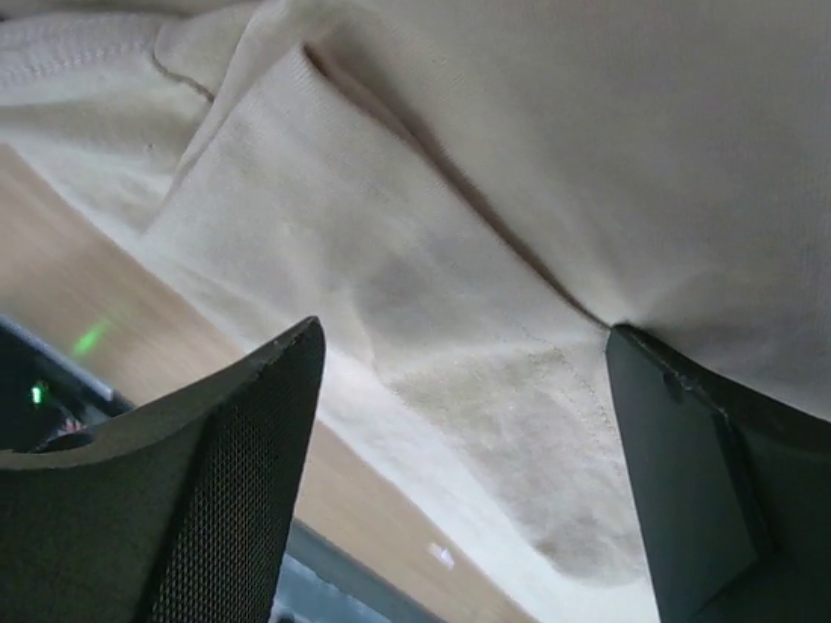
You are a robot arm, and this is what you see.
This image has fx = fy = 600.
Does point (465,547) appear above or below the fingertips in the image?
In the image, point (465,547) is below the fingertips.
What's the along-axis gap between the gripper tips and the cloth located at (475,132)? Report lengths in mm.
16 mm in the pointing direction.
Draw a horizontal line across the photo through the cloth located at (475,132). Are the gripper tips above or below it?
In the photo, the gripper tips are below the cloth located at (475,132).
